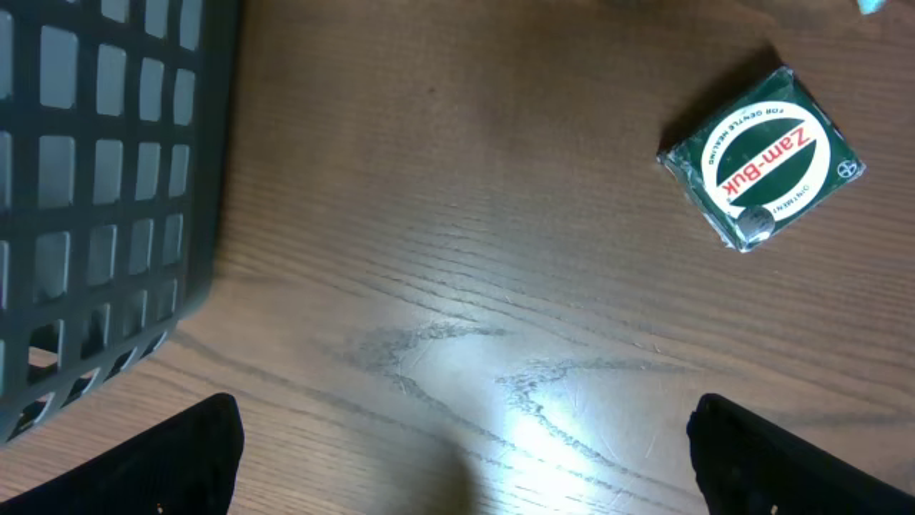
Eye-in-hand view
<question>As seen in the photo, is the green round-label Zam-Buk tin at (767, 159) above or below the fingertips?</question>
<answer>Above.</answer>
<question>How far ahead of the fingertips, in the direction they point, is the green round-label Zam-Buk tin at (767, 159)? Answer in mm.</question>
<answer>143 millimetres.</answer>
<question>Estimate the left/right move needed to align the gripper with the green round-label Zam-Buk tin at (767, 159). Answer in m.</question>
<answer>Right by 0.143 metres.</answer>
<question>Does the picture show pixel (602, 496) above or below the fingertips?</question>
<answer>Below.</answer>
